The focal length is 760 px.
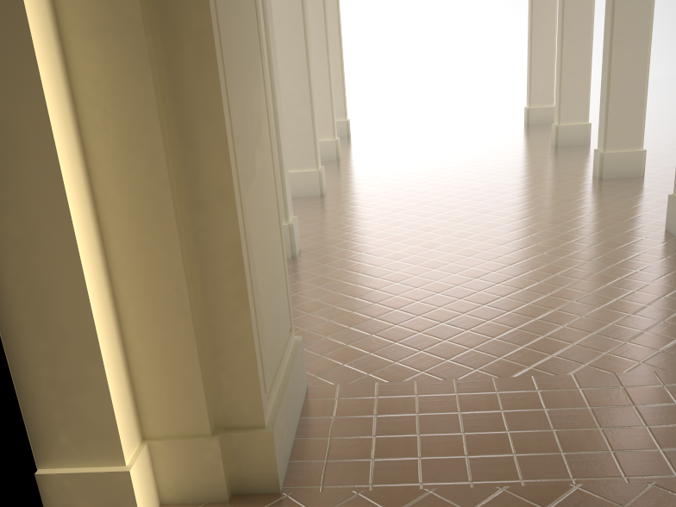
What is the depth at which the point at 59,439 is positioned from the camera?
13.1ft

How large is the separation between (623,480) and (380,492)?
4.67ft

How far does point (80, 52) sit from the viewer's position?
3.76 meters

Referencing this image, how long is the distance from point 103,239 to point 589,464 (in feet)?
10.1

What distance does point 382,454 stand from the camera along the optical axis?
474 cm

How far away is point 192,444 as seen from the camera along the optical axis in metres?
4.26

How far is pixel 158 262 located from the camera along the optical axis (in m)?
4.01

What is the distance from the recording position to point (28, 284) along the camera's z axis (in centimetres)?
377

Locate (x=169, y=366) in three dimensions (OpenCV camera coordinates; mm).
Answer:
(-937, 624, 4171)

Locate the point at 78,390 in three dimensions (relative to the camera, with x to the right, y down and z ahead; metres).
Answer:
(-1.36, 0.71, 3.92)

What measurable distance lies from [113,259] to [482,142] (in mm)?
14637

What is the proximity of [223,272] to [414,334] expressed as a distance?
9.70ft

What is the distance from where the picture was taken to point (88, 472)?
13.1ft

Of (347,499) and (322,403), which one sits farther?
(322,403)

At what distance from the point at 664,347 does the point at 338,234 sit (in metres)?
5.28

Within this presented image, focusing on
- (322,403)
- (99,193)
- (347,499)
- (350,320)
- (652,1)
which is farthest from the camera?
(652,1)

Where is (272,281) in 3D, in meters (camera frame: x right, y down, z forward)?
(-0.42, 0.18, 4.88)

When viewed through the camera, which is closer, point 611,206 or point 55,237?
point 55,237

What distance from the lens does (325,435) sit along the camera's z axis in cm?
504

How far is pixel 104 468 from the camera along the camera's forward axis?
402cm

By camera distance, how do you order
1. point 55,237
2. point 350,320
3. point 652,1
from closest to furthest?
point 55,237 → point 350,320 → point 652,1

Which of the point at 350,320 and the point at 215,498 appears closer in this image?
the point at 215,498

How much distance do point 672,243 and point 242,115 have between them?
6.34m
